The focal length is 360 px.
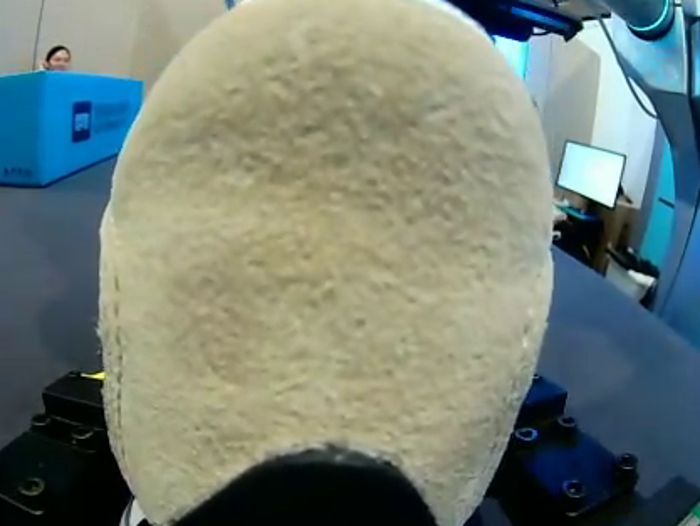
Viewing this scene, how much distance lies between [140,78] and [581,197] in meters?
3.401

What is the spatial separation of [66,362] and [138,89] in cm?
64.1

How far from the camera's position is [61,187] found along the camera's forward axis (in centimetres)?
30.5

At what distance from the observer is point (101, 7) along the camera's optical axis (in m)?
1.568

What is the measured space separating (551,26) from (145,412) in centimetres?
18.5

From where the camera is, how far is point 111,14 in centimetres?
166.7

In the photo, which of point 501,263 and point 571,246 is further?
point 571,246

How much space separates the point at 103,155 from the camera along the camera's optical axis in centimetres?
44.7

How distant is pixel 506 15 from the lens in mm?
112

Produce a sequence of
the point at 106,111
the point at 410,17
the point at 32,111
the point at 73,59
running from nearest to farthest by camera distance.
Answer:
the point at 410,17 < the point at 32,111 < the point at 106,111 < the point at 73,59

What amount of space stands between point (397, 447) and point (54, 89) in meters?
0.466

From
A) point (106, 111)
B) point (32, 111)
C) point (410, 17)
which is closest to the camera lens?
point (410, 17)

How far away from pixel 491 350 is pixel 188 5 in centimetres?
287.9

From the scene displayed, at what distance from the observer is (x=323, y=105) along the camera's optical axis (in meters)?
0.040

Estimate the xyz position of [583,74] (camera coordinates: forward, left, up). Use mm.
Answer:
(2083, -1925, 1394)

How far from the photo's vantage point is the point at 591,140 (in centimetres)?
234.4

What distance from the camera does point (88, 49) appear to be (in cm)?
164.2

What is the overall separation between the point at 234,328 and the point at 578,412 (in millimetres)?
180

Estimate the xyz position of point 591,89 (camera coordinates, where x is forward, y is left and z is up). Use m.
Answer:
(2.160, -2.046, 1.311)

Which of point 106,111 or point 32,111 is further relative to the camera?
point 106,111

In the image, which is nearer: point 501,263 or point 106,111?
point 501,263

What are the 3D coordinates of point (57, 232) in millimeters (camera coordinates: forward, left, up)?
(213, 232, 17)

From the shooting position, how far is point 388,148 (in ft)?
0.139
